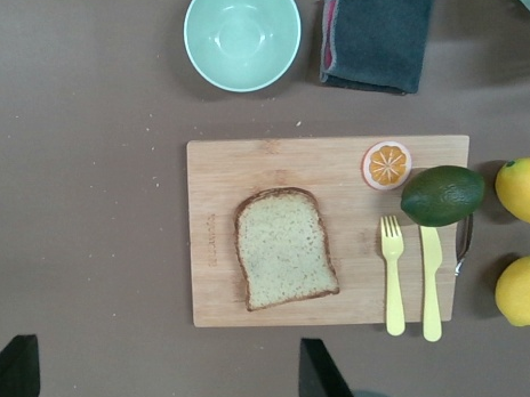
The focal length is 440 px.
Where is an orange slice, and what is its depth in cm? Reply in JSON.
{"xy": [388, 162], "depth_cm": 51.2}
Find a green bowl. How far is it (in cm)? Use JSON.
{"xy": [241, 19], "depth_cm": 48.4}
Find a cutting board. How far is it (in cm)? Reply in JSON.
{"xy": [226, 169], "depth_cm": 52.4}
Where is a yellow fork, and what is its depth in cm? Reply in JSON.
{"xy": [391, 237], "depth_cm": 52.5}
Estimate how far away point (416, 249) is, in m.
0.537
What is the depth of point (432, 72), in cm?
50.8
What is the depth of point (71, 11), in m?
0.503
